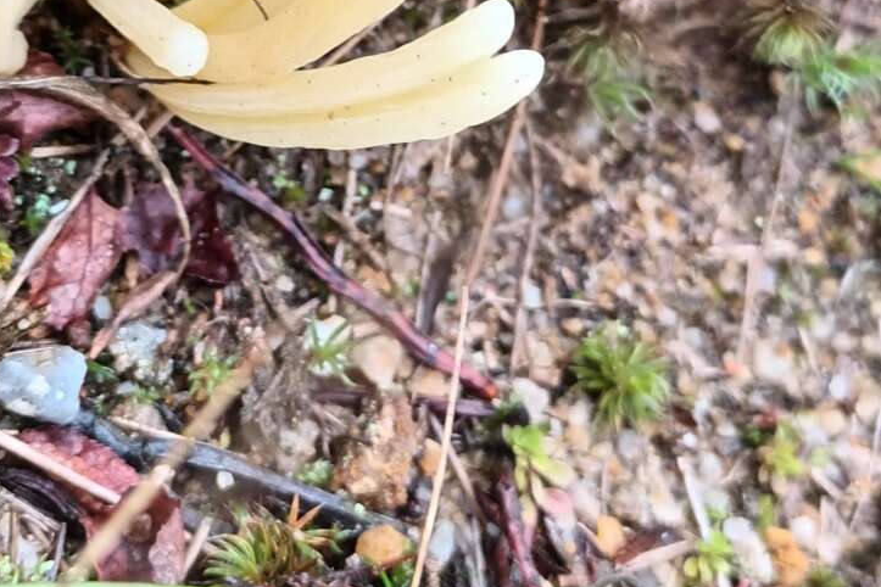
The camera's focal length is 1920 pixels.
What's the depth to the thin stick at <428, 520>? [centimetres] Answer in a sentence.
The thin stick at <428, 520> has a depth from the camera of 14.1 cm.
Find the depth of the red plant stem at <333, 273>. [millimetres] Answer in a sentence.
The camera is separated from the red plant stem at <333, 273> by 149 mm.
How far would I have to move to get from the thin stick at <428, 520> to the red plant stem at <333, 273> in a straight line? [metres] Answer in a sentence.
The straight-line distance between the thin stick at <428, 520> and the red plant stem at <333, 273> is 0.020 m.
